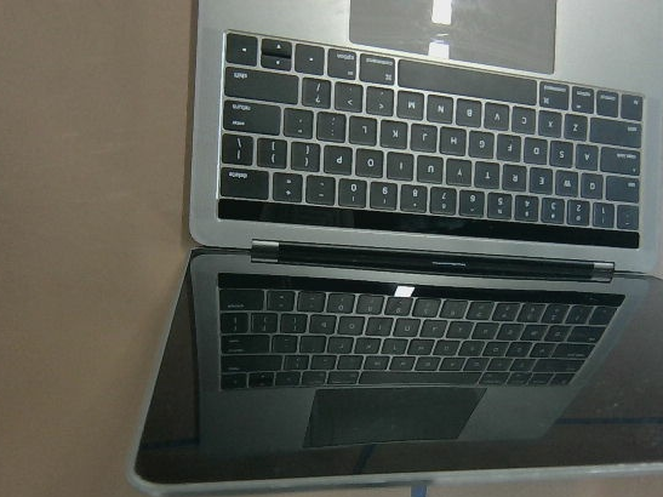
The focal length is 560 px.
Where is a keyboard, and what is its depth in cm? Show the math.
Pixel: (373, 138)
Endpoints: (220, 125), (641, 155)
Size in the image = √((641 - 220)² + (155 - 125)²) = 422 px
Actual size ≈ 27.5 cm
Depth = focal length · actual size / size in the image = 560 · 27.5 / 422 = 36.5 cm
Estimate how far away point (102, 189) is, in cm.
30.5
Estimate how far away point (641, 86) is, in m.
0.382
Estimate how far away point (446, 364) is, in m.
0.210
